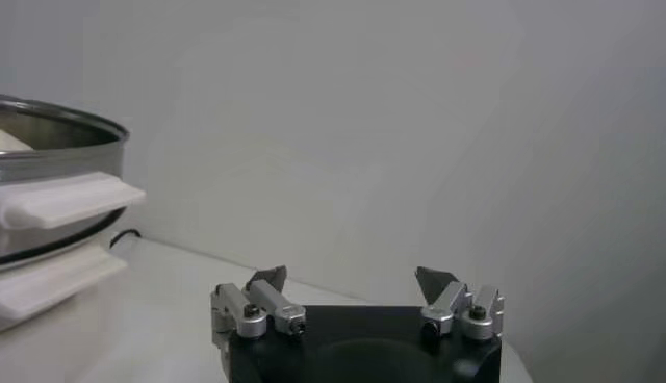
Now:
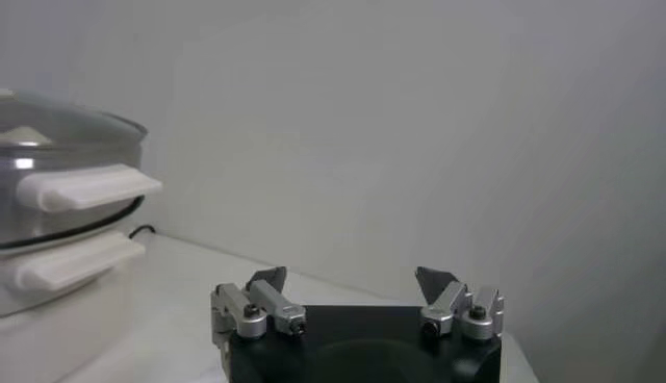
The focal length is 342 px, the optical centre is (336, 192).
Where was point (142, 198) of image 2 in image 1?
[122, 209]
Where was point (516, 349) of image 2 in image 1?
[516, 358]
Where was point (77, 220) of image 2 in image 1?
[47, 236]
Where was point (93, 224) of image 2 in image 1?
[66, 239]
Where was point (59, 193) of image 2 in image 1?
[25, 208]
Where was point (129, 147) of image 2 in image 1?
[109, 153]
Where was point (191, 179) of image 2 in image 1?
[179, 181]
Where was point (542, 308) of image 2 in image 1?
[543, 316]
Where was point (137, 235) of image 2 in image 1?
[120, 241]
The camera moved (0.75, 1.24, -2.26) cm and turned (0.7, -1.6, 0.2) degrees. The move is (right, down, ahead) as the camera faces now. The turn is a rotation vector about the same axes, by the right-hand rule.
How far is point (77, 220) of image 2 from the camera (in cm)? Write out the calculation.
Match in image 1: (47, 236)
Lens distortion: small
Corrected for the turn = (47, 236) rotated by (-0.7, 1.6, -0.2) degrees = (63, 240)
Disparity in y = 240 - 220 = 20 px
Pixels from centre = 240 - 192 = 48 px
Depth = (focal length * move down - pixels from centre * move ahead) / disparity = (342 * 1.24 - 48 * (-2.26)) / 20 = (424.08 - (-108.48)) / 20 = 532.56 / 20 = 26.6 cm
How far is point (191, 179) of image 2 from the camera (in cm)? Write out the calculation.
Match in image 1: (179, 181)
Lens distortion: small
Corrected for the turn = (179, 181) rotated by (-0.7, 1.6, -0.2) degrees = (190, 186)
Disparity in y = 186 - 179 = 7 px, too small to triangulate
Estimated depth ≈ 59.6 cm
